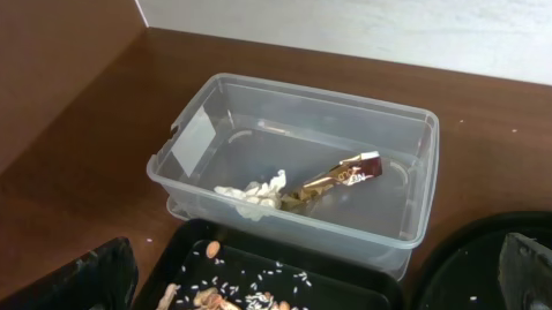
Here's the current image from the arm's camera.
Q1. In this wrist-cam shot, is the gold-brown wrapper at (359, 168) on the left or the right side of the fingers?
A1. right

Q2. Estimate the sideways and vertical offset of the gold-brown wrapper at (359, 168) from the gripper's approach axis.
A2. 5.2 cm to the right; 20.1 cm down

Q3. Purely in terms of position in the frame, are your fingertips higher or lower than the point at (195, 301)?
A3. higher

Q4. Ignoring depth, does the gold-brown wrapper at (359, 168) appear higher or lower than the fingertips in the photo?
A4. higher

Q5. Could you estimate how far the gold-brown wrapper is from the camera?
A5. 50.0 cm

